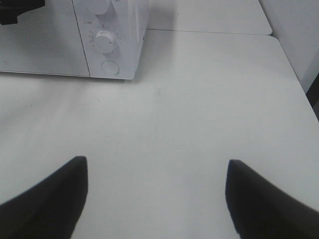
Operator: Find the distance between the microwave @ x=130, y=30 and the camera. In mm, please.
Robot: Around 435mm.
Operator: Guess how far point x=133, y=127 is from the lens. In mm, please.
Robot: Around 450mm.
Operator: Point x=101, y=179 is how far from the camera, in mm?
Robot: Around 382mm.
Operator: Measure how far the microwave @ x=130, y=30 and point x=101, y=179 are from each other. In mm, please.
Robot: Around 254mm.
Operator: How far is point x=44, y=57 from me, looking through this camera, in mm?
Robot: Around 488mm.
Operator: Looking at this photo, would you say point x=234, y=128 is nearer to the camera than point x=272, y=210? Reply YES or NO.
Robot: NO.
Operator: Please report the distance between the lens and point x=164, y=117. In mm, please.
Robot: Around 465mm.
